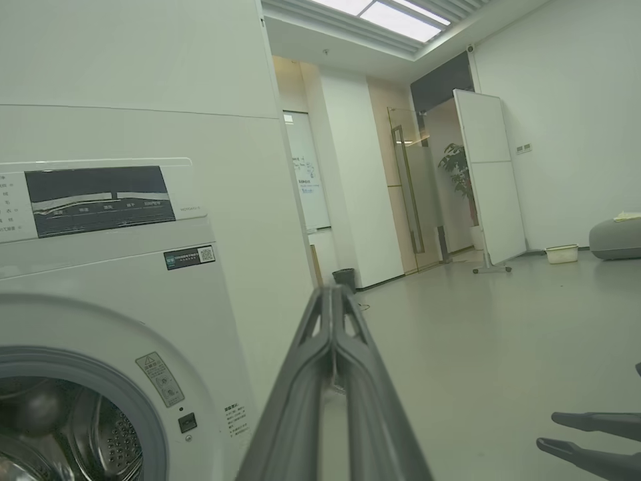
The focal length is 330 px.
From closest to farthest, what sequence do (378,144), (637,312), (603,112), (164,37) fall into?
1. (164,37)
2. (637,312)
3. (603,112)
4. (378,144)

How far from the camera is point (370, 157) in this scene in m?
3.78

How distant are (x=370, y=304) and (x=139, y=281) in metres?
2.71

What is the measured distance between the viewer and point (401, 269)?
12.670 feet

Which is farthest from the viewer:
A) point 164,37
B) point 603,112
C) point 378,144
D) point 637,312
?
point 378,144

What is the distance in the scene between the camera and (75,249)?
0.36 metres

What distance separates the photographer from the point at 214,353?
438 millimetres

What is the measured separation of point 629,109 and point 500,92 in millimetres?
1167

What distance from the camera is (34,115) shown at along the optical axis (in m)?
0.75

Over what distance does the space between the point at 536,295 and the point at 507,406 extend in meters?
1.52

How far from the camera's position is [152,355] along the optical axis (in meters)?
0.41

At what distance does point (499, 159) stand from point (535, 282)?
60.18 inches

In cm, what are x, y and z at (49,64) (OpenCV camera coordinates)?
(-64.0, -41.7, 76.6)

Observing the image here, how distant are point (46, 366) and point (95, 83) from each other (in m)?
0.75

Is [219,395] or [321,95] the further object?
[321,95]

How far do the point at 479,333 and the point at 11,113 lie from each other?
2065mm

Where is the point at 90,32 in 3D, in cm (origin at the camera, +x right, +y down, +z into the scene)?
(-57.3, -52.0, 81.5)

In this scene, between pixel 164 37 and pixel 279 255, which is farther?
pixel 279 255

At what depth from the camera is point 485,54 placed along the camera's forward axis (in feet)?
11.73

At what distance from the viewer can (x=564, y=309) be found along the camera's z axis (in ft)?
6.13

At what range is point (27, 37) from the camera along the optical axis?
2.441 ft

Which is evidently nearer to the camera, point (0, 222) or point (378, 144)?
point (0, 222)

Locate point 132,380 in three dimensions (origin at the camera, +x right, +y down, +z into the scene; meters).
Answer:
(-0.233, 0.174, 0.395)
